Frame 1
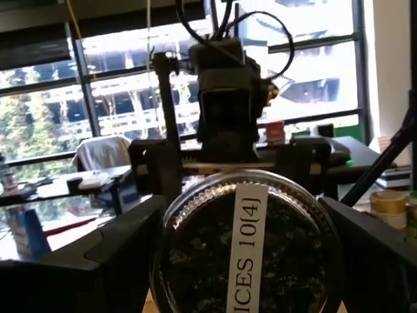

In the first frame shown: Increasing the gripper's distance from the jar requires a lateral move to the left.
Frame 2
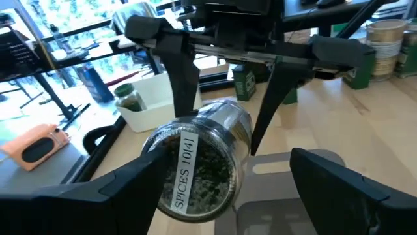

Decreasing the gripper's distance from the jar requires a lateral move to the left.
